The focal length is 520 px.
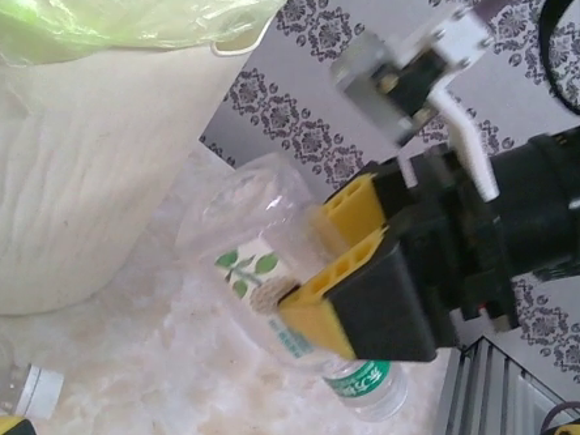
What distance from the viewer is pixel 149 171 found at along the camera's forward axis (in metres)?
0.340

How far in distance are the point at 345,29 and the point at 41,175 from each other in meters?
0.501

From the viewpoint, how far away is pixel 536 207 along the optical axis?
21.1 centimetres

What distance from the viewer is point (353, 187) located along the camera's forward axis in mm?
277

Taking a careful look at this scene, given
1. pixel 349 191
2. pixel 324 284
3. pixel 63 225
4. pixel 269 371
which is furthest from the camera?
pixel 269 371

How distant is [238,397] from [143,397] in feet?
0.277

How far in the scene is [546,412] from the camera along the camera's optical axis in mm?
675

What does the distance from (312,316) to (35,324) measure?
0.862ft

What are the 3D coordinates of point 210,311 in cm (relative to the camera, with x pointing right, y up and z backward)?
(-7.6, -9.1, -49.0)

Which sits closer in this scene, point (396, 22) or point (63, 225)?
point (63, 225)

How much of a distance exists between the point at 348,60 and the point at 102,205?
20.0 centimetres

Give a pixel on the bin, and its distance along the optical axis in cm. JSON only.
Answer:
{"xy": [22, 177], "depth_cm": 28.8}

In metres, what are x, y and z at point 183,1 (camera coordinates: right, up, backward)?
(-0.049, 0.098, -0.242)

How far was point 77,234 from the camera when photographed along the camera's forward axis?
341mm

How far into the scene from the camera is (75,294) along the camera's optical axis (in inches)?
15.72

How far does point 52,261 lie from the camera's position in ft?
1.141

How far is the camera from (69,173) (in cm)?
29.6

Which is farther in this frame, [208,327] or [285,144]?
[285,144]
